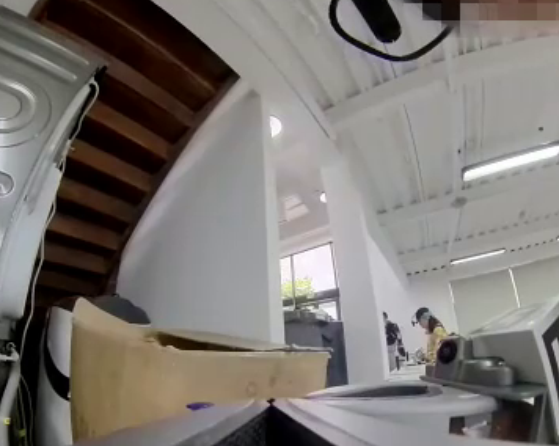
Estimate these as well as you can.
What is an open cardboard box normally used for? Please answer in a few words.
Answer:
Storing or carrying items
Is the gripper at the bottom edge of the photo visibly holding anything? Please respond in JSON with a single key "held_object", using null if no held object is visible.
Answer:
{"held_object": null}
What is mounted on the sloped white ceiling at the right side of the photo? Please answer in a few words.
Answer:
Long, lit light fixtures
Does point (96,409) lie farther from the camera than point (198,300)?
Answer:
no
